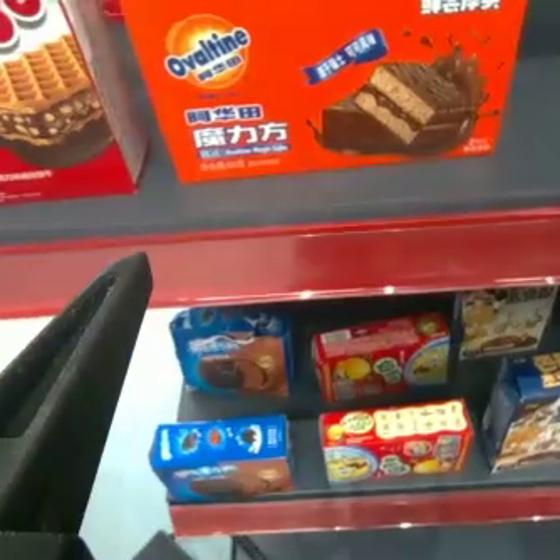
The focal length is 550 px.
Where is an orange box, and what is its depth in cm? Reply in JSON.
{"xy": [307, 84], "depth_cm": 24.7}
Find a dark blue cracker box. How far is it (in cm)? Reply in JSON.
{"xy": [217, 460], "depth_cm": 50.4}
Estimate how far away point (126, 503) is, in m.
0.995
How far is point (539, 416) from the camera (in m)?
0.487
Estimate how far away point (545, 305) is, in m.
0.600
